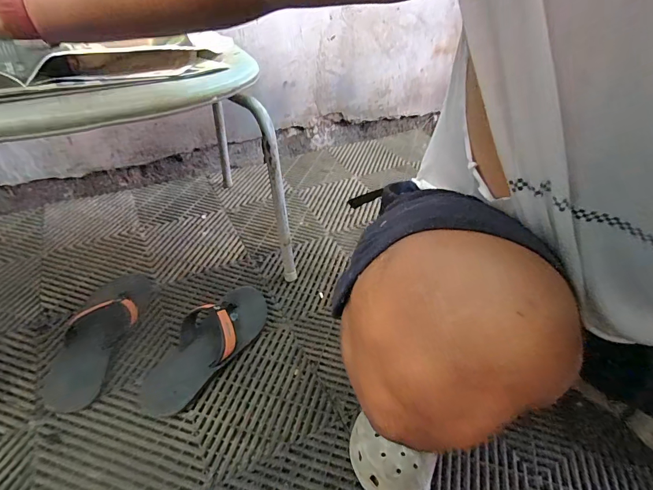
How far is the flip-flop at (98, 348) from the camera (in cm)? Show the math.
Opposite edges: (133, 273), (57, 412)
Real span ≈ 28.2 cm
Apparent span = √((133 − 57)² + (412 − 273)²) = 158 px
Focal length ≈ 370 px
Depth = focal length × real span / apparent span = 370 × 28.2 / 158 = 66.0 cm
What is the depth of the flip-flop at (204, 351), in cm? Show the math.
Opposite edges: (141, 408), (259, 291)
Real span ≈ 29.2 cm
Apparent span = √((259 − 141)² + (408 − 291)²) = 166 px
Depth = focal length × real span / apparent span = 370 × 29.2 / 166 = 65.1 cm
